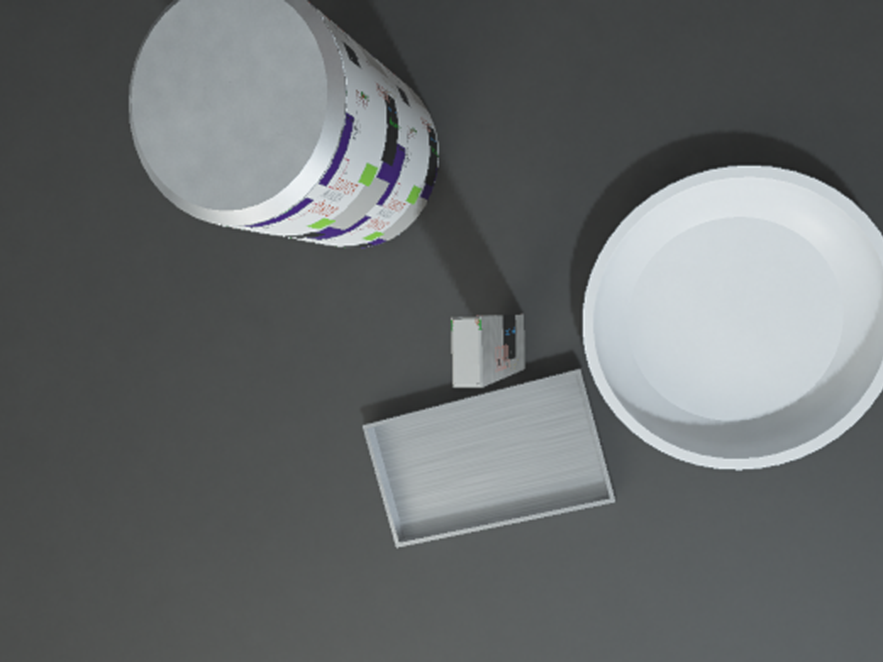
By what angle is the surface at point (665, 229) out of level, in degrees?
about 33°

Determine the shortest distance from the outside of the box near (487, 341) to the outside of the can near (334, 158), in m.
about 0.054 metres

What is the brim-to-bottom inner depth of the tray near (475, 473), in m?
about 0.008 metres

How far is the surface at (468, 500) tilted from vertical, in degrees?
about 90°

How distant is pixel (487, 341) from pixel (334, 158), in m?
about 0.075 metres

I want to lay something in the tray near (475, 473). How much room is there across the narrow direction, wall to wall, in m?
about 0.052 metres

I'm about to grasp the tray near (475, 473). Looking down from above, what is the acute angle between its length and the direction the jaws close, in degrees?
about 14°

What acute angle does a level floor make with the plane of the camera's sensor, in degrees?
about 16°

